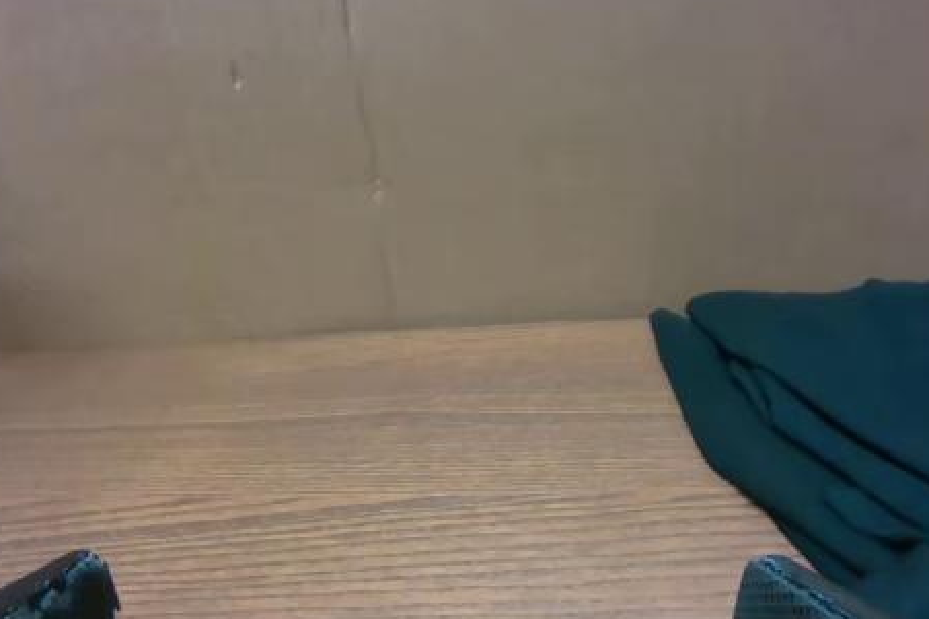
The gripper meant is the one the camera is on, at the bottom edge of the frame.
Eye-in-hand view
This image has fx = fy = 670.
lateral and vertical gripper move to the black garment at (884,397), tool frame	Right by 28.8 cm, down by 13.2 cm.
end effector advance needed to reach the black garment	29.6 cm.
